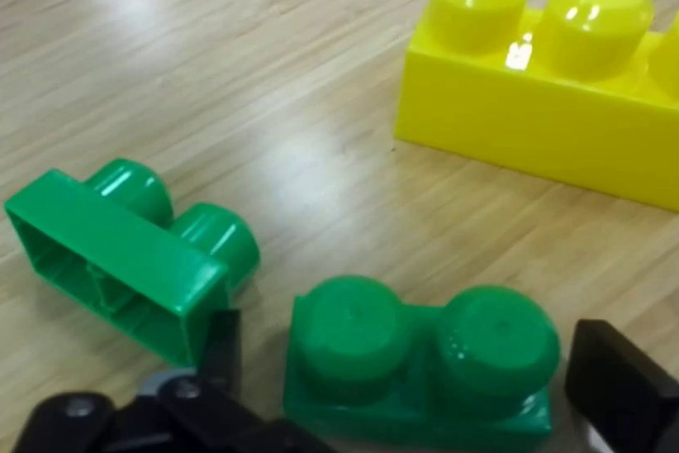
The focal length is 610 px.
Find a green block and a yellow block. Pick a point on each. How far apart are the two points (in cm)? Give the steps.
Green block: at (420, 374), depth ≈ 13.8 cm
Yellow block: at (576, 126), depth ≈ 17.5 cm
Gap in the image plane ≈ 8.3 cm
Depth gap = 17.5 − 13.8 = 3.7 cm
Distance = √(gap in the image plane² + depth gap²) = √(8.3² + 3.7²) = 9.1 cm
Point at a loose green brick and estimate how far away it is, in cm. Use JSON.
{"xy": [126, 250], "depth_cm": 15.0}
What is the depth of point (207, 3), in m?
0.250
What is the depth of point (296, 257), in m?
0.182
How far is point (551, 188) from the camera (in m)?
0.192
